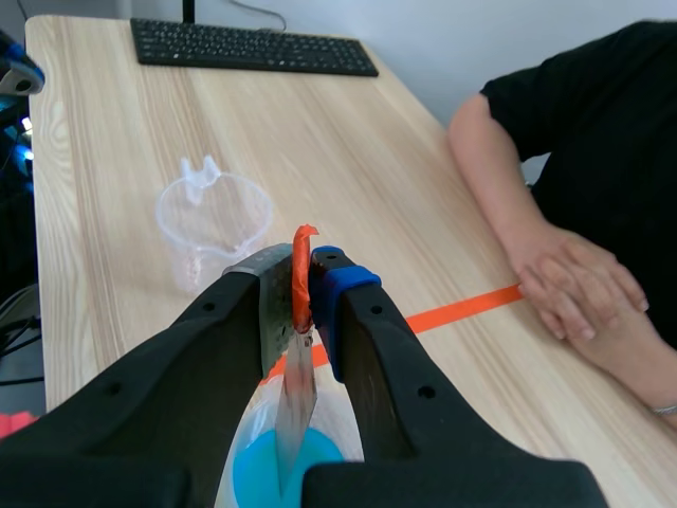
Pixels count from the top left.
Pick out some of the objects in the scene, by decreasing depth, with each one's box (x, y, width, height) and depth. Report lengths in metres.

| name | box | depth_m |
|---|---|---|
| black keyboard | [131, 19, 248, 57] | 0.636 |
| orange tape strip | [261, 285, 262, 99] | 0.440 |
| clear plastic cup | [155, 156, 117, 138] | 0.419 |
| clear cup with blue liquid | [215, 376, 148, 132] | 0.279 |

